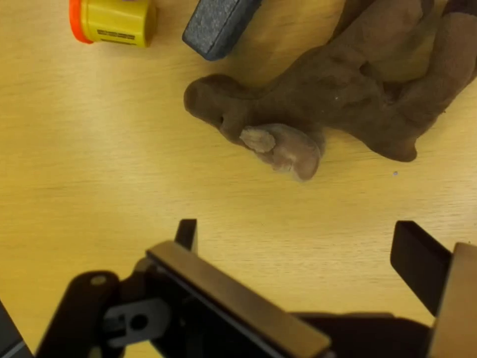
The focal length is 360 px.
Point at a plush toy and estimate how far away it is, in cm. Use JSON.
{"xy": [328, 93], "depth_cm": 25.0}
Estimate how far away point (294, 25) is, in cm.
29.1
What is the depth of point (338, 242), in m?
0.371
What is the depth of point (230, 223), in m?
0.392
